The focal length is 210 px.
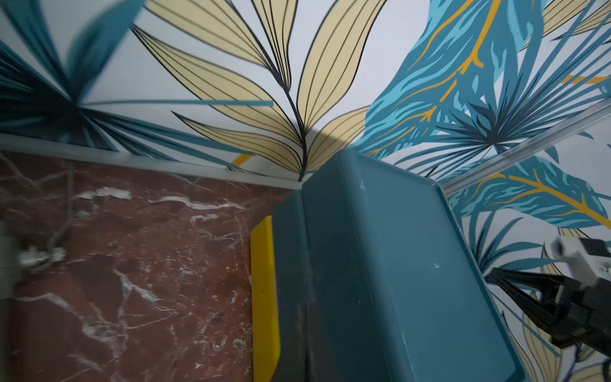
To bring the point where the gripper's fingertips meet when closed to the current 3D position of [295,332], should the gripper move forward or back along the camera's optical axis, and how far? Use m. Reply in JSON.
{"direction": "back", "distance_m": 0.019}

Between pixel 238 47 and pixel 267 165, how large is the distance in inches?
8.36

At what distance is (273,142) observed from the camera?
371mm

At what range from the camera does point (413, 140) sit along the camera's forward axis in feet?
1.53

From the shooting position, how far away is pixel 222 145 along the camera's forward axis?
1.141ft

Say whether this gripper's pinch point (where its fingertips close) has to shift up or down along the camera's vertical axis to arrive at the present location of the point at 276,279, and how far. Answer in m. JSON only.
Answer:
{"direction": "down", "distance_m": 0.051}

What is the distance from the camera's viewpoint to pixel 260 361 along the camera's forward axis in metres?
0.26

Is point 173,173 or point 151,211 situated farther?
point 173,173

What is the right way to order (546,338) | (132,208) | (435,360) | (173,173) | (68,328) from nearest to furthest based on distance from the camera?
(435,360)
(68,328)
(132,208)
(173,173)
(546,338)

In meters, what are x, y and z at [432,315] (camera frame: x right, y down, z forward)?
(0.101, 0.092, 0.168)

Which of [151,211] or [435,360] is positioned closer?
[435,360]

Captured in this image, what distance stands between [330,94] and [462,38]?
186 millimetres

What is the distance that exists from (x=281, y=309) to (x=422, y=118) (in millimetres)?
396

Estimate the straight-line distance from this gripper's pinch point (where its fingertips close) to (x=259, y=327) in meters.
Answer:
0.22

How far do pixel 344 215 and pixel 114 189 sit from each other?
29.2 cm

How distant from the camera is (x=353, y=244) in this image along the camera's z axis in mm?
169

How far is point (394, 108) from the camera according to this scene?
14.51 inches

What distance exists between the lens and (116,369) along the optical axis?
8.21 inches

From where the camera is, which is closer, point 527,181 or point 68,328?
point 68,328

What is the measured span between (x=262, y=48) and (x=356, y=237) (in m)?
0.22

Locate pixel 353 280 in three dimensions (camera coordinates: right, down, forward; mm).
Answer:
(37, 65, 164)

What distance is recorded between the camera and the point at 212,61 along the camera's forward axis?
23.8 centimetres

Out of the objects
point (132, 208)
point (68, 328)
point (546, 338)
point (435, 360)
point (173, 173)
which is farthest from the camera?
point (546, 338)

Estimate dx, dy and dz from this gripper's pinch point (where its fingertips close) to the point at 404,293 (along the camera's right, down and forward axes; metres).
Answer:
(0.074, 0.021, 0.063)

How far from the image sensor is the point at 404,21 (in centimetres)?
25.0

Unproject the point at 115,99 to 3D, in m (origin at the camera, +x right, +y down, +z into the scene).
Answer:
(-0.220, -0.099, 0.248)

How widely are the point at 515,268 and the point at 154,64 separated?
88.4 cm
